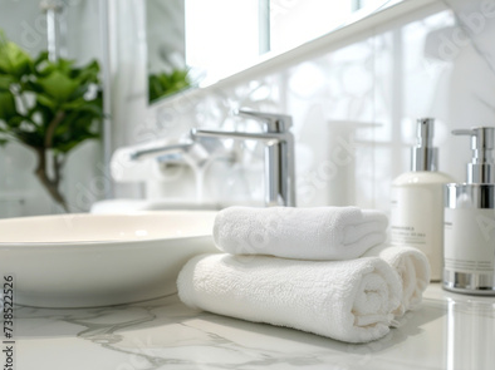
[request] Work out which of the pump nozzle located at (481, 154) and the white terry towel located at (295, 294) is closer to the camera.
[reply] The white terry towel.
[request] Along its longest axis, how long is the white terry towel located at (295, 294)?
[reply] 203 mm.
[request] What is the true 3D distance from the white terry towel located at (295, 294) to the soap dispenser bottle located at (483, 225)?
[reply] 230 mm.
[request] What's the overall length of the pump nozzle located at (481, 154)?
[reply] 59 mm.
